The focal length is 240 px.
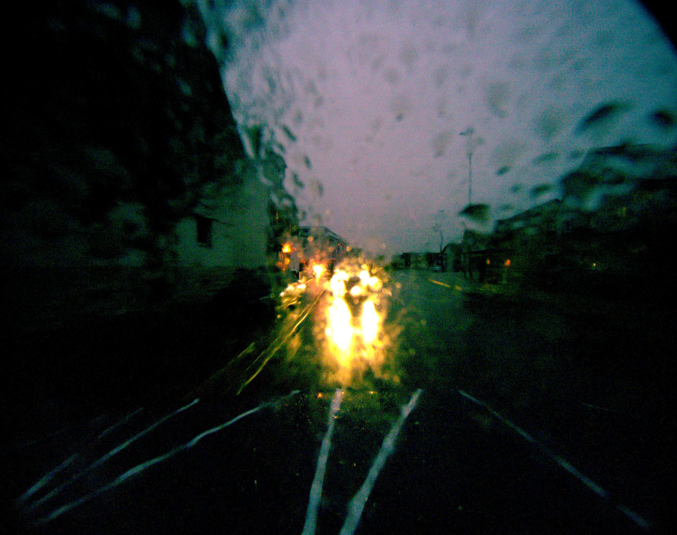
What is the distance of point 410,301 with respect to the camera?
10.4m

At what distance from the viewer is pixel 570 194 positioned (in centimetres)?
2655

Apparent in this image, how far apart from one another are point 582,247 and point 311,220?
1194 inches

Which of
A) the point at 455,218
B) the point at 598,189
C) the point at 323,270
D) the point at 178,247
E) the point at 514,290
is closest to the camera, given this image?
the point at 178,247

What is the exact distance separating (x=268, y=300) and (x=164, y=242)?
14.6 feet

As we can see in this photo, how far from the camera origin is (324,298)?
12.2m

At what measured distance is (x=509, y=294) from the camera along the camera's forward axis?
967 centimetres

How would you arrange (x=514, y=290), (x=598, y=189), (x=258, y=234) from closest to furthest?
(x=514, y=290)
(x=258, y=234)
(x=598, y=189)

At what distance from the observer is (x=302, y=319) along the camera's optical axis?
297 inches

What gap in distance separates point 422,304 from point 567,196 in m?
30.0

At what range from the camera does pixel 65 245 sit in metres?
5.01

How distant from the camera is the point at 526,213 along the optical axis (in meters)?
46.3

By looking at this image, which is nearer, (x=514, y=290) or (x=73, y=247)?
(x=73, y=247)

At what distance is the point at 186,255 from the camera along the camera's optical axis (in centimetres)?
842

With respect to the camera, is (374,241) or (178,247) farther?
(374,241)

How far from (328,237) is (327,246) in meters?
2.50

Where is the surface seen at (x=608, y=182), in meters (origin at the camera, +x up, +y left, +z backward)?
(8.10, -24.95, -22.10)

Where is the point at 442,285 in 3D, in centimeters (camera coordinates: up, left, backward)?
(-108, -711, -1654)

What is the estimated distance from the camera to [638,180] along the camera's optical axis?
19.1 meters

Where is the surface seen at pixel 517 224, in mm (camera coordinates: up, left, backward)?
(8634, -33250, -44613)

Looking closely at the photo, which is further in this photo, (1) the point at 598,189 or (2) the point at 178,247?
(1) the point at 598,189

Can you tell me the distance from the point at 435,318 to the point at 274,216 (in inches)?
583

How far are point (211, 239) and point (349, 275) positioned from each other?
697cm
